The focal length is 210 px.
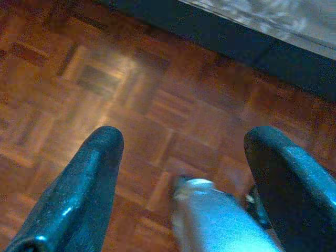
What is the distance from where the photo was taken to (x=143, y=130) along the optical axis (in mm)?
683

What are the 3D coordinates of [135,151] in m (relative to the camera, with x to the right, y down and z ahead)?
(-0.104, 0.082, 0.675)

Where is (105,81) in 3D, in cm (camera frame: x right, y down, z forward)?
(-20.7, -14.4, 70.6)

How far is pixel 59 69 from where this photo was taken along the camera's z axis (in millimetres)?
708

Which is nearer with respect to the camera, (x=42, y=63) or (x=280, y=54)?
(x=280, y=54)

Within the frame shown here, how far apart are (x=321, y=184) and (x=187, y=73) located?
66.7cm

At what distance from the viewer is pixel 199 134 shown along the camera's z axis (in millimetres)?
684

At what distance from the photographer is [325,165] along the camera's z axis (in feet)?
2.190

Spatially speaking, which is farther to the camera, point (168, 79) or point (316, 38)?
point (168, 79)

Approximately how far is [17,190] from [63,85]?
36.1 cm

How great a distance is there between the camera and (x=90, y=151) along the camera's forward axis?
0.074m

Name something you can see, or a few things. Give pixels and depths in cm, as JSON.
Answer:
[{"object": "parquet floor", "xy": [158, 105], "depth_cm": 69.4}]

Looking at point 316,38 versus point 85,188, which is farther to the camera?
point 316,38

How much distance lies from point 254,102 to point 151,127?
0.340 metres

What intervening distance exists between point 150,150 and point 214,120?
226 mm

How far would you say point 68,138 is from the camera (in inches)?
26.86

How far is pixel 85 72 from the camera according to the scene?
2.312 feet

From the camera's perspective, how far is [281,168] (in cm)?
7.3
